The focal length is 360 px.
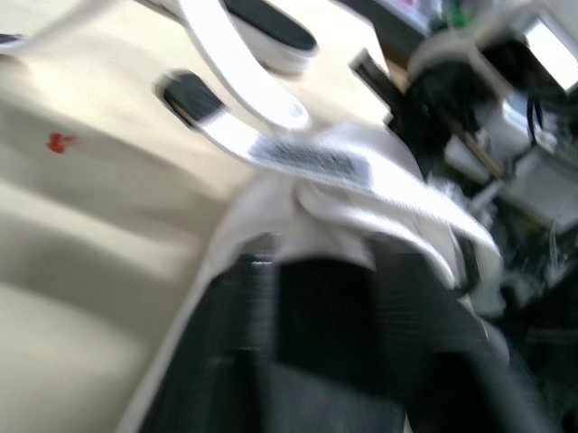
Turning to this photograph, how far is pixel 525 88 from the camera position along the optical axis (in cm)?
17.8

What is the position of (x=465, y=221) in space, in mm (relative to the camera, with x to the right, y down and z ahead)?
(52, 1, 104)

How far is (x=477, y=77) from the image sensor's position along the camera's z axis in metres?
0.18

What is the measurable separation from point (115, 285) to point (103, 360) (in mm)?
28

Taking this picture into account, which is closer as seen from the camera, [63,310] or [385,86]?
[63,310]

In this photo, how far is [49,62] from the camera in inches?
7.66

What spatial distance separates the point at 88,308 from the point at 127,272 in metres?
0.02

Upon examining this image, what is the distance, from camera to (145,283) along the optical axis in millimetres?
138

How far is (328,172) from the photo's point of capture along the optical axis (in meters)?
0.10

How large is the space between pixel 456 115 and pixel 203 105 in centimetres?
14.7

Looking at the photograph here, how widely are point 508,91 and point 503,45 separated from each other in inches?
0.98

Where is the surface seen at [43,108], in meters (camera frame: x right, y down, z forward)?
(-0.121, -0.053, 0.172)

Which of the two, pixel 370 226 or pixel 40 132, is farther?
pixel 40 132

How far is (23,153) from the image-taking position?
5.92 inches

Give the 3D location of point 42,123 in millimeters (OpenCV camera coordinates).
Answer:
(-117, -44, 166)

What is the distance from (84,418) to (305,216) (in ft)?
0.28

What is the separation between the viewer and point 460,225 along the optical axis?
3.98 inches

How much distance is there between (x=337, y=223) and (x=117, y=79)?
0.18 meters

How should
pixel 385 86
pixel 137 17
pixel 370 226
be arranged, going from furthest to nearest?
pixel 137 17 → pixel 385 86 → pixel 370 226

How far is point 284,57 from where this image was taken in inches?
12.53

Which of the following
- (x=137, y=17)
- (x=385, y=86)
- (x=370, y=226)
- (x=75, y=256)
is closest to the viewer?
(x=370, y=226)

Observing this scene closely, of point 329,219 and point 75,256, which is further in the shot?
point 75,256

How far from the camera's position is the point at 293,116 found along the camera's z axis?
0.14 metres
